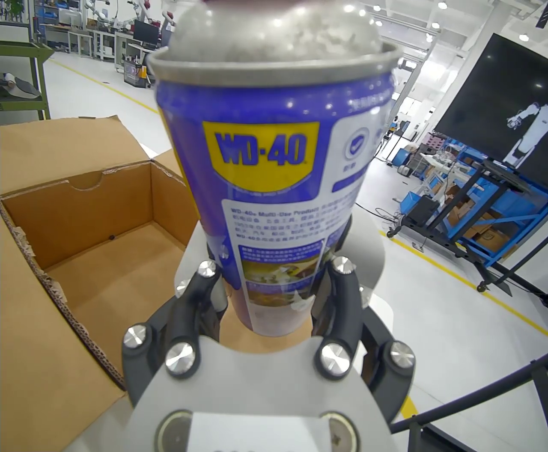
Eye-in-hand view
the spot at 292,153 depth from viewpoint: 0.05 m.
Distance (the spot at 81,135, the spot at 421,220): 2.67 m.
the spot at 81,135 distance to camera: 0.33 m.
